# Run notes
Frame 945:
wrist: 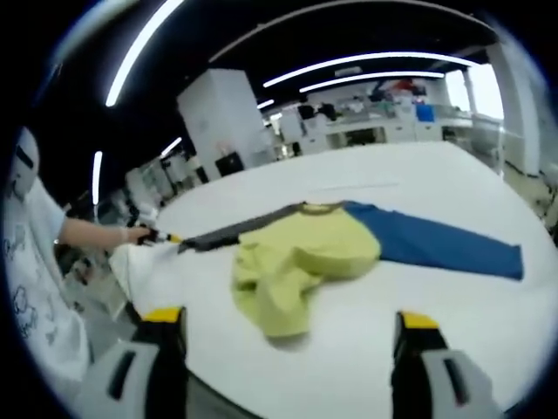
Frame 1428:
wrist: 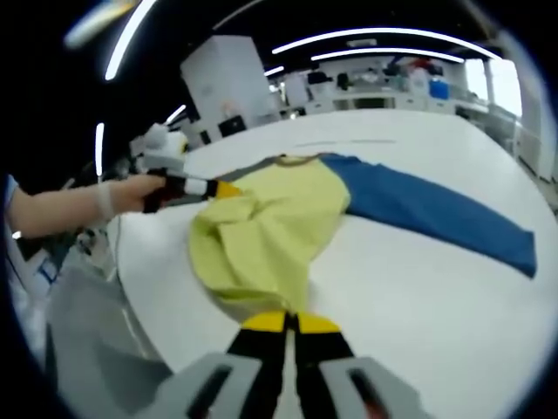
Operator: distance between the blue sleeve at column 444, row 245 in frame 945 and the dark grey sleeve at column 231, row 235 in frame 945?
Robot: Roughly 52 centimetres.
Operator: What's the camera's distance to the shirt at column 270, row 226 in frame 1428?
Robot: 22 centimetres or so.
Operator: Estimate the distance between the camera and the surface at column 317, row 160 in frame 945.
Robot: 97 centimetres or so.
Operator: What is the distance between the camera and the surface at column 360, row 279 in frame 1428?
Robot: Roughly 16 centimetres from the viewpoint.
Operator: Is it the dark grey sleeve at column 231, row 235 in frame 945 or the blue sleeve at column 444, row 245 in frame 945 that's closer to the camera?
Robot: The nearer one is the blue sleeve.
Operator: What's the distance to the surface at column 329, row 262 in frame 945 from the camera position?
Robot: Roughly 26 centimetres.
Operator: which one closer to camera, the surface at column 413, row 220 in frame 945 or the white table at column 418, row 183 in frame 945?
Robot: It looks like the surface at column 413, row 220 in frame 945 is nearer.
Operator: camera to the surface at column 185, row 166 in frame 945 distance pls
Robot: Roughly 457 centimetres.
